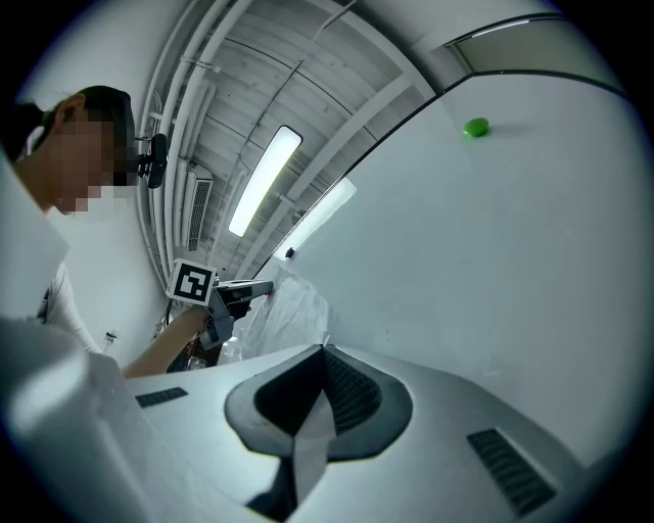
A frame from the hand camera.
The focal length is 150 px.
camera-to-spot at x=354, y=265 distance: 0.152 meters
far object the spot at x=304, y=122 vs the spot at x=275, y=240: the spot at x=275, y=240
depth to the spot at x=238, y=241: 2.029 meters
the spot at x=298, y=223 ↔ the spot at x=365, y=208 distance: 0.294 meters
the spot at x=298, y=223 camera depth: 0.448 meters
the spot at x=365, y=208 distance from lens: 0.190 meters
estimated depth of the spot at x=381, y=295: 0.109 meters
